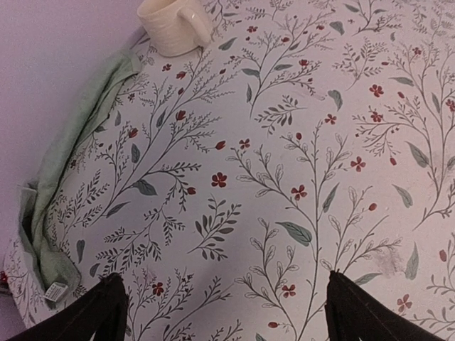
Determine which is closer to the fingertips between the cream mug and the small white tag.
Weighing the cream mug against the small white tag, the one closer to the hand is the small white tag.

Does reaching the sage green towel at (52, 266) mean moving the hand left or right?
From the hand's current position, the sage green towel is to the left.

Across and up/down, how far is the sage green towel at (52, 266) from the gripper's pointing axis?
To line the gripper up with the sage green towel at (52, 266) in its own frame, it should move 23.5 cm to the left and 14.4 cm down.

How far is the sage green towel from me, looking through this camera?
From the look of it, the sage green towel is 25.3 cm from the camera.

